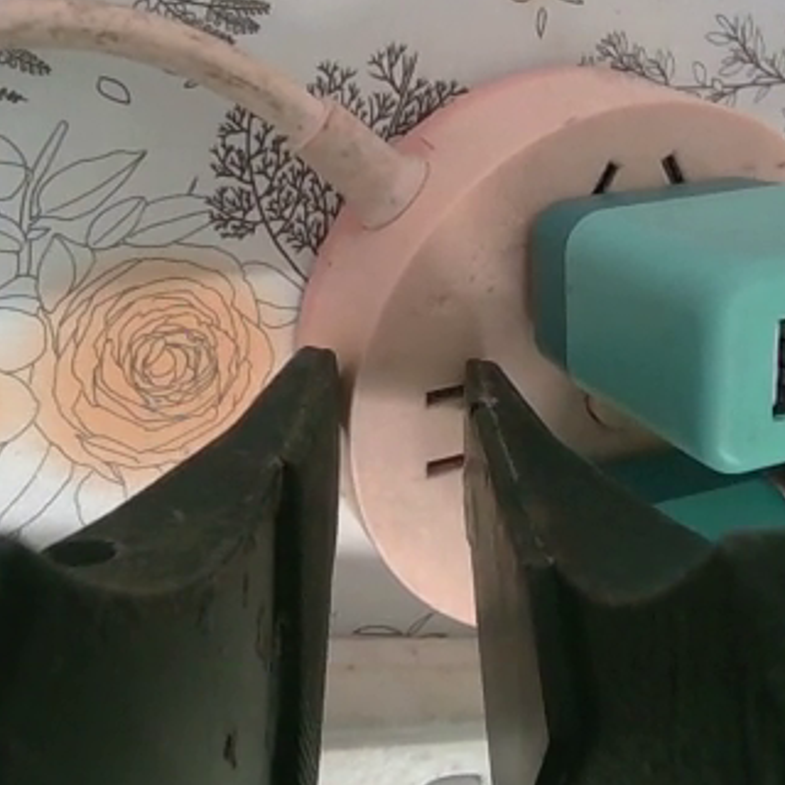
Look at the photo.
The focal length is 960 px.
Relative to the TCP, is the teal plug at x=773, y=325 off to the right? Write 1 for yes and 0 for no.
1
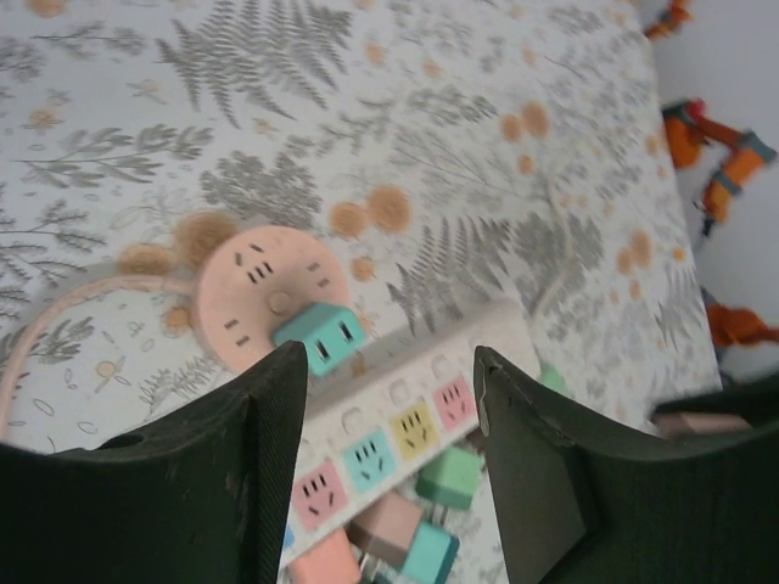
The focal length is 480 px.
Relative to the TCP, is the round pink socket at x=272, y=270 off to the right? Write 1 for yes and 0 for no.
0
